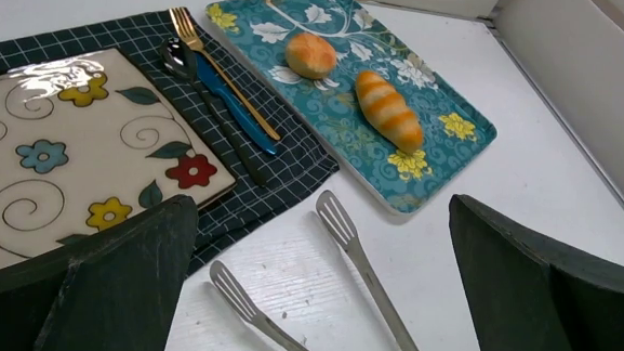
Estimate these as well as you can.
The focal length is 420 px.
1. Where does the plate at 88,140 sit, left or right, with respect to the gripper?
left
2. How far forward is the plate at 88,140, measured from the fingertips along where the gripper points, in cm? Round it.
17 centimeters
